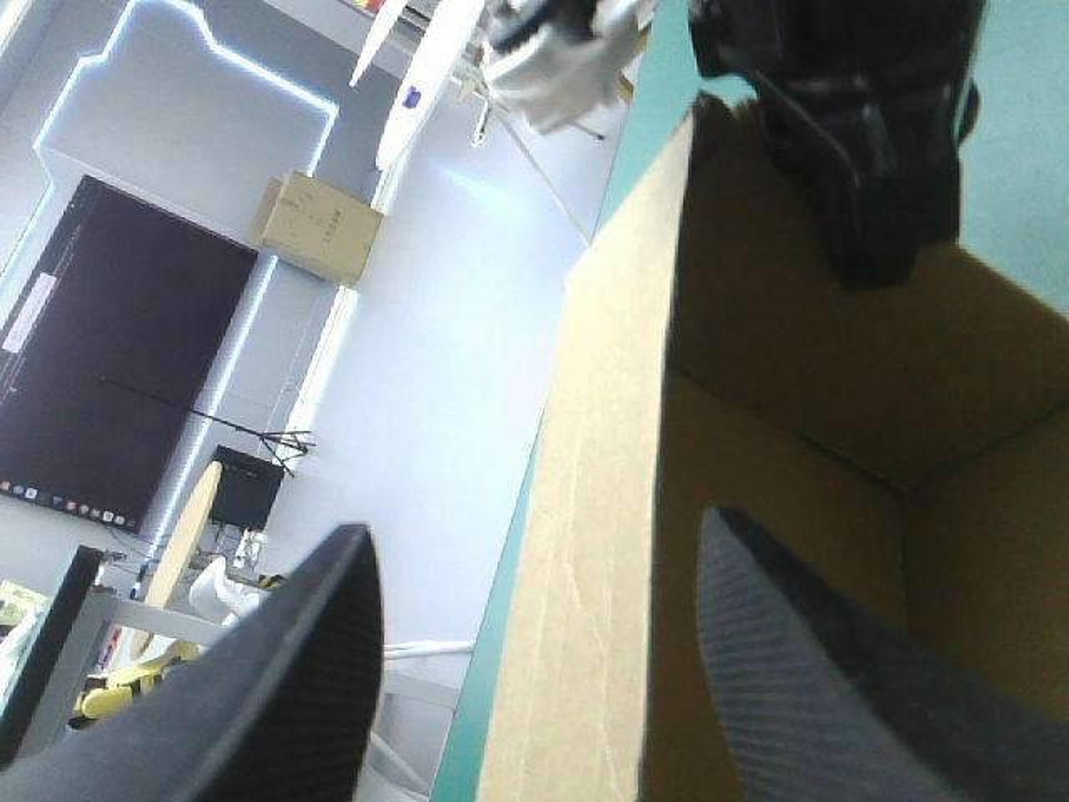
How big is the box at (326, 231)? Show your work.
Actual span ≈ 85.4 cm
Edge pixels: (260, 202), (369, 250)
Span in pixels = √((369 - 260)² + (250 - 202)²) = 119 px
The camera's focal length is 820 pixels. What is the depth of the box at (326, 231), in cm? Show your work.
Depth = focal length · actual span / span in pixels = 820 · 85.4 / 119 = 588.5 cm
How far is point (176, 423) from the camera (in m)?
5.669
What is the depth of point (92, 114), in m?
5.818
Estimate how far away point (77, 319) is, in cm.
557.5
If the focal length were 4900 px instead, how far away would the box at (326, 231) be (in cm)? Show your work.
Depth = focal length · actual span / span in pixels = 4900 · 85.4 / 119 = 3516.5 cm
